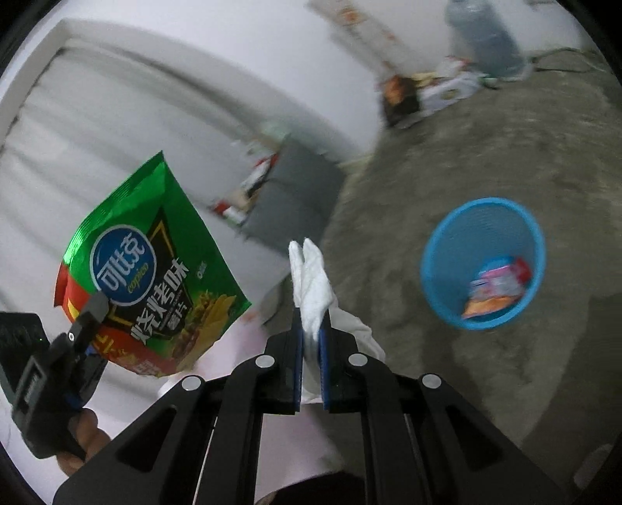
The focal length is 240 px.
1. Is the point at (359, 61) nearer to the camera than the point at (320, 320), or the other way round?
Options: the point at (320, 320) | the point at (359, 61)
the point at (320, 320)
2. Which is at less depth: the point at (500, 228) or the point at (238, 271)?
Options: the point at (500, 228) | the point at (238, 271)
the point at (500, 228)
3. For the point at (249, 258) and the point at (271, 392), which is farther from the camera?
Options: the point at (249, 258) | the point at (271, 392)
the point at (249, 258)
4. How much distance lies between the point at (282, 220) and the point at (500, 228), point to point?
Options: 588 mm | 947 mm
947 mm
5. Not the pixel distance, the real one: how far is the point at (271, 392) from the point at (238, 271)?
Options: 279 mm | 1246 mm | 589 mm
1246 mm
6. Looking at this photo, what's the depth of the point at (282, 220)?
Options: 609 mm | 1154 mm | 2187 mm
1154 mm
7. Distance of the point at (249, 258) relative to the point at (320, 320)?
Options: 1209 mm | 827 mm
1209 mm
